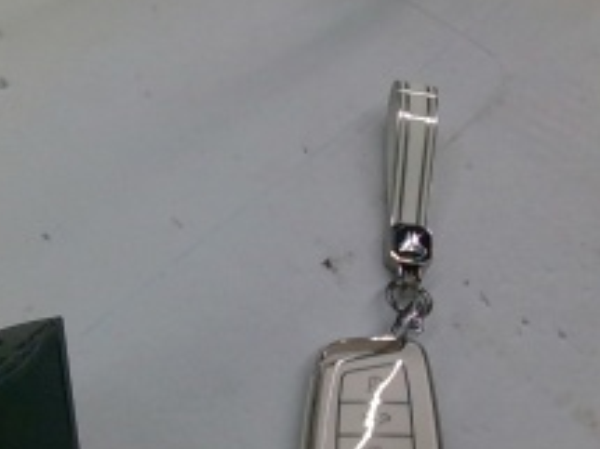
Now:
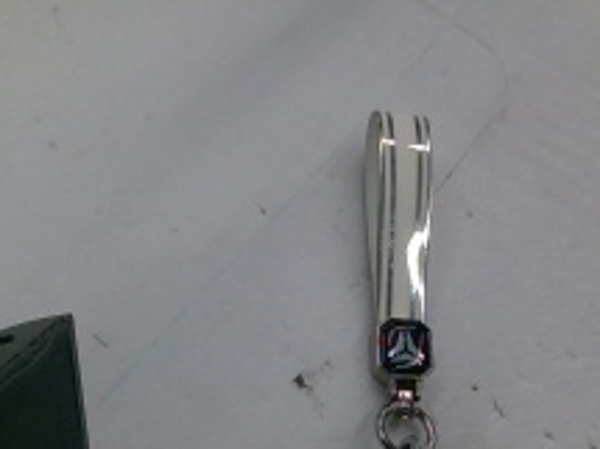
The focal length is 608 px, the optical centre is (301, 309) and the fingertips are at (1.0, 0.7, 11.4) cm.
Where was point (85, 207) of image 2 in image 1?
[167, 137]
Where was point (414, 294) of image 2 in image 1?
[420, 210]
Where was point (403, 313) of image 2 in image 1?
[411, 221]
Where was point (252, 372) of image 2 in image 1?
[291, 254]
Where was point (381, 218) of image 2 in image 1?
[396, 153]
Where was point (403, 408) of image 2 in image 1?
[407, 283]
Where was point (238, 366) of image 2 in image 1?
[281, 249]
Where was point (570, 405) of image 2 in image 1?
[544, 303]
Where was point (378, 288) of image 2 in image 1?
[391, 208]
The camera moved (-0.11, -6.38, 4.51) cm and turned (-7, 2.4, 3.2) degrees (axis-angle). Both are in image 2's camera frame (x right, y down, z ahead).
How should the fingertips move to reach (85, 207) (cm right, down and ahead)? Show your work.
In image 1: (167, 137)
Lens distortion: small
Without the rotation = (167, 137) rotated by (7, -2.4, -3.2) degrees = (121, 60)
Disparity in y = 60 - 207 = -147 px
Pixels from centre = 60 - 309 = -249 px
Depth = (focal length * move down - pixels from centre * move ahead) / disparity = (608 * (-6.38) - (-249) * 4.51) / (-147) = (-3879.04 - (-1122.99)) / (-147) = -2756.05 / (-147) = 18.7 cm
Right of the camera = (x - centre x) * depth / focal length = (85 - 301) * 18.7 / 608 = -6.6 cm
Down from the camera = (y - centre y) * depth / focal length = (207 - 309) * 18.7 / 608 = -3.1 cm
Offset = (right, down, depth) - fingertips = (-6.6, -3.1, 18.7) - (1.0, 0.7, 11.4) = (-7.6, -3.8, 7.3) cm
Between the fingers? no
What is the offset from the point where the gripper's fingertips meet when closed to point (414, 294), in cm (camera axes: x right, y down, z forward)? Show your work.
In image 1: (420, 210)
Lens distortion: small
Without the rotation = (420, 210) rotated by (7, -2.4, -3.2) degrees = (389, 127)
Disparity in y = 127 - 294 = -167 px
Pixels from centre = 127 - 309 = -182 px
Depth = (focal length * move down - pixels from centre * move ahead) / disparity = (608 * (-6.38) - (-182) * 4.51) / (-167) = (-3879.04 - (-820.82)) / (-167) = -3058.22 / (-167) = 18.3 cm
Right of the camera = (x - centre x) * depth / focal length = (414 - 301) * 18.3 / 608 = 3.4 cm
Down from the camera = (y - centre y) * depth / focal length = (294 - 309) * 18.3 / 608 = -0.5 cm
Offset = (right, down, depth) - fingertips = (3.4, -0.5, 18.3) - (1.0, 0.7, 11.4) = (2.4, -1.2, 6.9) cm
Between the fingers? no
